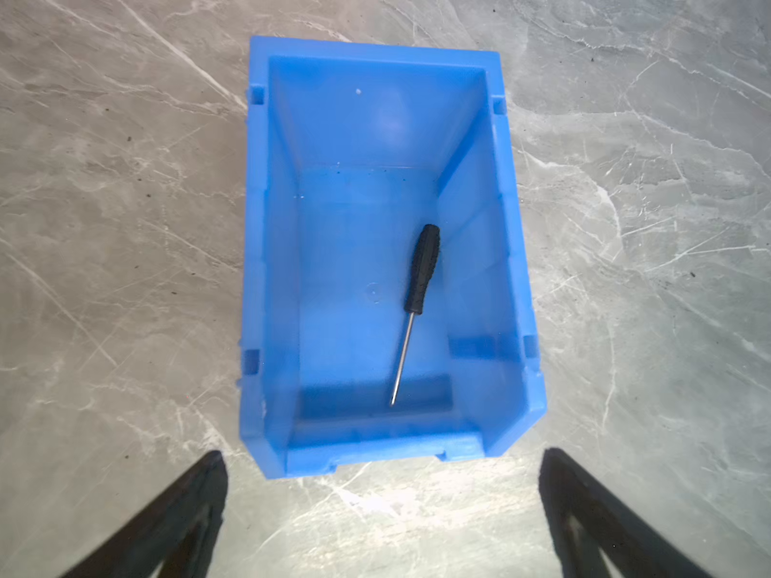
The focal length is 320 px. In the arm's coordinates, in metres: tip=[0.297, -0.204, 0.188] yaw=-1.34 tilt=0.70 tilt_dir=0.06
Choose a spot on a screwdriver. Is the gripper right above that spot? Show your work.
Screwdriver: pixel (422, 270)
Where the gripper would land: (354, 401)
Offset right in the picture ~ 0.054 m
Offset up in the picture ~ 0.100 m
Picture right, in the arm's axes = (cos(yaw), sin(yaw)) = (cos(-1.34), sin(-1.34)) = (0.229, -0.973)
Picture up, in the arm's axes = (-sin(yaw), cos(yaw)) = (0.973, 0.229)
Move = offset right * picture right + offset up * picture up = 0.054 * (0.229, -0.973) + 0.100 * (0.973, 0.229) = (0.110, -0.030) m
New position = tip + move = (0.297, -0.204) + (0.110, -0.030) = (0.407, -0.234) m
Length of the move = sqrt(0.110**2 + (-0.030)**2) = 0.114 m
Lined up (within 0.02 m)? 0.114 >= 0.02, so no
